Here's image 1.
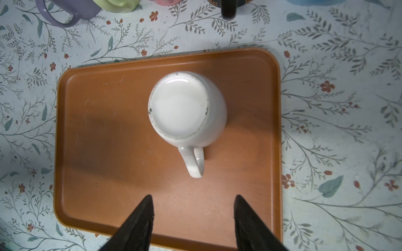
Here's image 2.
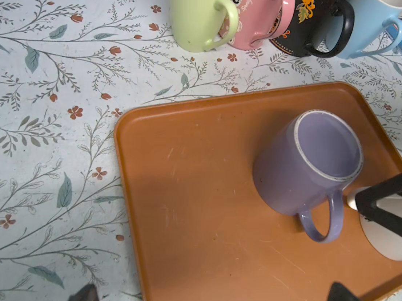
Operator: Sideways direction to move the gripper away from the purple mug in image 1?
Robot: Right.
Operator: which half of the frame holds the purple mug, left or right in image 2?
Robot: Right.
